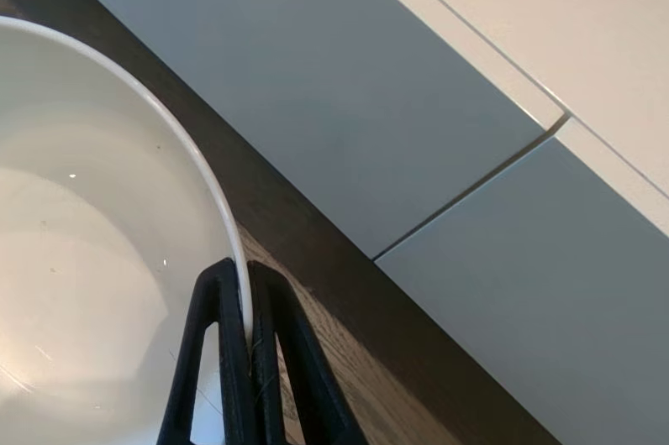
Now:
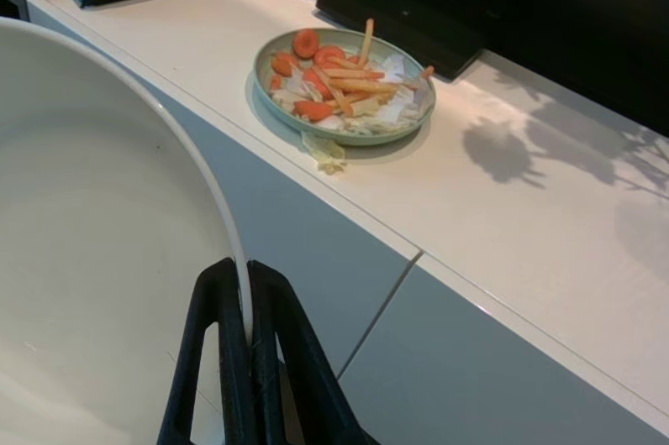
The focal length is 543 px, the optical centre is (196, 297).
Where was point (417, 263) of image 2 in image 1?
[555, 134]
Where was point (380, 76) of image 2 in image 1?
out of view
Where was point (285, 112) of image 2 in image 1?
out of view
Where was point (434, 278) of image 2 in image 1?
[576, 157]
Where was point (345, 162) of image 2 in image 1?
out of view
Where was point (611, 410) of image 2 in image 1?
out of view
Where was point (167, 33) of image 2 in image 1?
out of view
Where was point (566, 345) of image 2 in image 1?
out of view
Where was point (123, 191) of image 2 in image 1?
moved
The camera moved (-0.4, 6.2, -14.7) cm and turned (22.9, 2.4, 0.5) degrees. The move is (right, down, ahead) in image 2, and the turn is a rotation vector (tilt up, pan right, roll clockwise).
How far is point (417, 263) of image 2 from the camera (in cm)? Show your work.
Same point in image 1: (555, 134)
Lens distortion: small
With the camera's turn undone = (555, 134) rotated by (-22.9, -2.4, -0.5) degrees = (510, 354)
Disparity in x = 510 - 417 = 93 px
Pixels from centre = 510 - 196 = 314 px
Depth = (focal length * move right - pixels from centre * move ahead) / disparity = (543 * (-0.4) - 314 * (-14.7)) / 93 = (-217.2 - (-4615.8)) / 93 = 4398.6 / 93 = 47.3 cm
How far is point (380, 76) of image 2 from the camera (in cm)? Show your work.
Same point in image 1: out of view, so can't triangulate
Depth by eye ~ 59.2 cm
